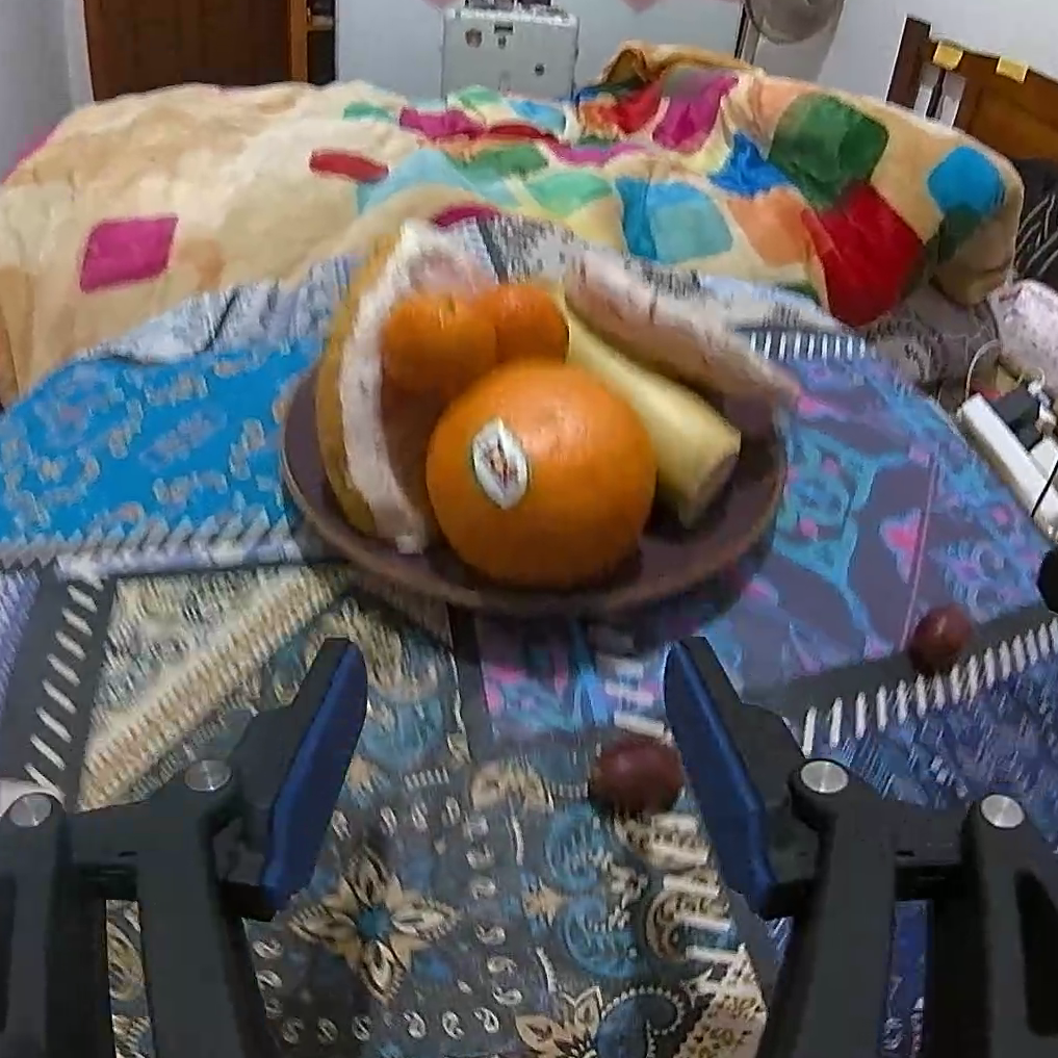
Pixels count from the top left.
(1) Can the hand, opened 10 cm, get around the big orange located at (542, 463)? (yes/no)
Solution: Yes
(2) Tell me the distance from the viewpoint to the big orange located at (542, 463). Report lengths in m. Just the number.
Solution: 0.162
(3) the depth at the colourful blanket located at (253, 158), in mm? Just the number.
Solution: 562
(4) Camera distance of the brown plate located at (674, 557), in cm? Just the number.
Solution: 20.1
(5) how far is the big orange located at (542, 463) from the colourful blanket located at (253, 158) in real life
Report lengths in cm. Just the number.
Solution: 59.5
